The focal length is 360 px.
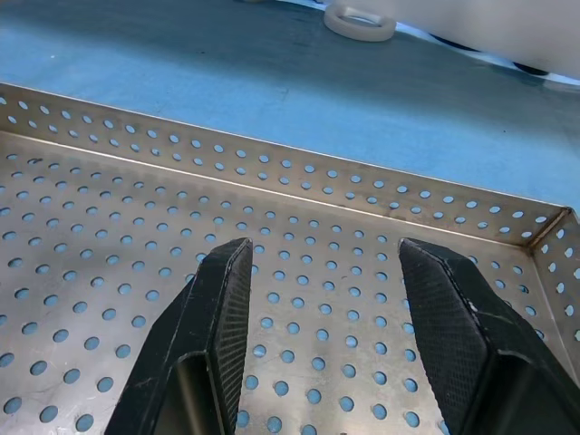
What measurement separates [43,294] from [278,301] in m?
0.12

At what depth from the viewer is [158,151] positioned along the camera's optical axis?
23.9cm

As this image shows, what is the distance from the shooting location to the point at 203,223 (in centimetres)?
22.0

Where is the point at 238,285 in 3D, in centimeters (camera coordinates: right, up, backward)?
(-1.1, -1.5, -8.1)

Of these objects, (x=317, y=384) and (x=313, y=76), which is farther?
(x=313, y=76)

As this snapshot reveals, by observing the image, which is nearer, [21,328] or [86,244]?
[21,328]

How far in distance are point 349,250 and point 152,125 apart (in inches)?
5.68

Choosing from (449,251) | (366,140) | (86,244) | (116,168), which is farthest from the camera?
(366,140)

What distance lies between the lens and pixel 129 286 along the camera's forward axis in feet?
0.61

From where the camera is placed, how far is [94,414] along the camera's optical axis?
0.14 meters

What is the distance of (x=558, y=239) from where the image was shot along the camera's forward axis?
0.696ft

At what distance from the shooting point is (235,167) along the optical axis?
234 mm

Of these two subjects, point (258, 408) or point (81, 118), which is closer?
point (258, 408)

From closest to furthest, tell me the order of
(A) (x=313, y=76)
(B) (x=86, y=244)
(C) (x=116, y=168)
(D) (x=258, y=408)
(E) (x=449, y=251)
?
1. (E) (x=449, y=251)
2. (D) (x=258, y=408)
3. (B) (x=86, y=244)
4. (C) (x=116, y=168)
5. (A) (x=313, y=76)

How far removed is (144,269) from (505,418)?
17.5cm

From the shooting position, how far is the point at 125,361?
0.16 m

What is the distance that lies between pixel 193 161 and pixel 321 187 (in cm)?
8.6

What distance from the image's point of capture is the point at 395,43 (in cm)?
44.5

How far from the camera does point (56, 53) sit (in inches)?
12.30

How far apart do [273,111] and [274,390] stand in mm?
217

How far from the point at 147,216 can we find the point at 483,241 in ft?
0.72

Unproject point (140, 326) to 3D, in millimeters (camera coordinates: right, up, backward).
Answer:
(-71, -52, -173)

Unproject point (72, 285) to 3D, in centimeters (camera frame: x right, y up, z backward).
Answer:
(-10.9, -3.4, -18.1)
